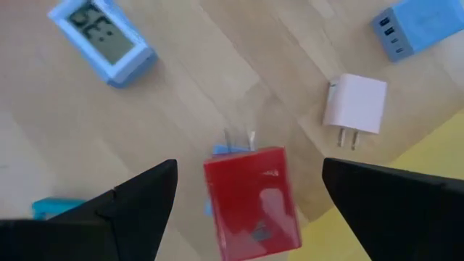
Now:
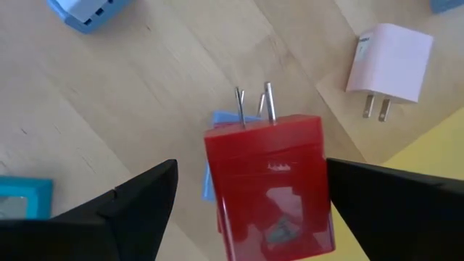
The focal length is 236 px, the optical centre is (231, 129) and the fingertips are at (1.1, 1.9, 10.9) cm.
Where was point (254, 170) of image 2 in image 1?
[240, 188]
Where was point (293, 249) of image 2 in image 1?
[271, 245]
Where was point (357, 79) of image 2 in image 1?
[329, 116]
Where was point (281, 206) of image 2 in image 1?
[260, 214]
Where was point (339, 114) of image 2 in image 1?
[318, 144]
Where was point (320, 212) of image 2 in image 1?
[288, 218]
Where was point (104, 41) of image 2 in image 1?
[133, 94]
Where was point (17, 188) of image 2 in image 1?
[62, 207]
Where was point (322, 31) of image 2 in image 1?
[300, 78]
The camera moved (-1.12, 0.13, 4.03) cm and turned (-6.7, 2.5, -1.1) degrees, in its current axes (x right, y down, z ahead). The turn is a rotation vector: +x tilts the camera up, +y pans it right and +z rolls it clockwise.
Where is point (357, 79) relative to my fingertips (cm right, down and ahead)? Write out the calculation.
Same point in image 1: (329, 116)
Lens distortion: small
Corrected for the turn = (329, 116) rotated by (6.7, -2.5, 1.1) degrees = (319, 90)
Shift in x = 319 - 357 = -38 px
Pixels from centre = 319 - 231 = 88 px
Depth = (focal length × move right - pixels from centre × move ahead) / shift = (236 × (-1.12) - 88 × 4.03) / (-38) = (-264.32 - 354.64) / (-38) = -618.96 / (-38) = 16.3 cm
Right of the camera = (x - centre x) × depth / focal length = (357 - 231) × 16.3 / 236 = 8.7 cm
Down from the camera = (y - centre y) × depth / focal length = (79 - 129) × 16.3 / 236 = -3.5 cm
From the fingertips = (right, down, depth) - fingertips = (8.7, -3.5, 16.3) - (1.1, 1.9, 10.9) = (7.6, -5.4, 5.4) cm
Between the fingers? no
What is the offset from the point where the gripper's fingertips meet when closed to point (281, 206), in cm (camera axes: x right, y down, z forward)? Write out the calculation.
Same point in image 1: (260, 214)
Lens distortion: small
Corrected for the turn = (260, 214) rotated by (6.7, -2.5, 1.1) degrees = (247, 184)
Shift in x = 247 - 281 = -34 px
Pixels from centre = 247 - 231 = 16 px
Depth = (focal length × move right - pixels from centre × move ahead) / shift = (236 × (-1.12) - 16 × 4.03) / (-34) = (-264.32 - 64.48) / (-34) = -328.8 / (-34) = 9.7 cm
Right of the camera = (x - centre x) × depth / focal length = (281 - 231) × 9.7 / 236 = 2.1 cm
Down from the camera = (y - centre y) × depth / focal length = (206 - 129) × 9.7 / 236 = 3.2 cm
From the fingertips = (right, down, depth) - fingertips = (2.1, 3.2, 9.7) - (1.1, 1.9, 10.9) = (1.0, 1.3, -1.2) cm
Between the fingers? yes
